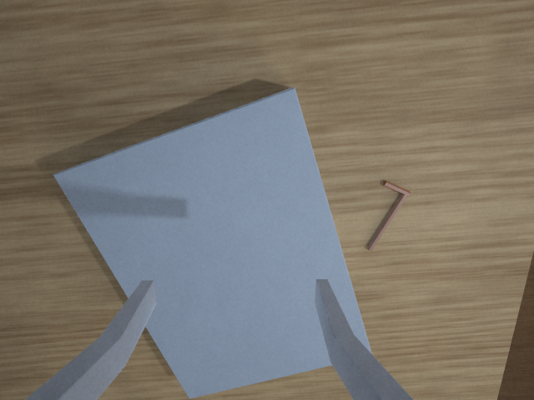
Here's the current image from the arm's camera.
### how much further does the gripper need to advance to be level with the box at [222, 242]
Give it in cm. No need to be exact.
9 cm

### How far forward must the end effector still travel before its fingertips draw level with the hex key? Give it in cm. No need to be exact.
11 cm

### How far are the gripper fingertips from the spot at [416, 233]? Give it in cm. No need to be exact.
18 cm

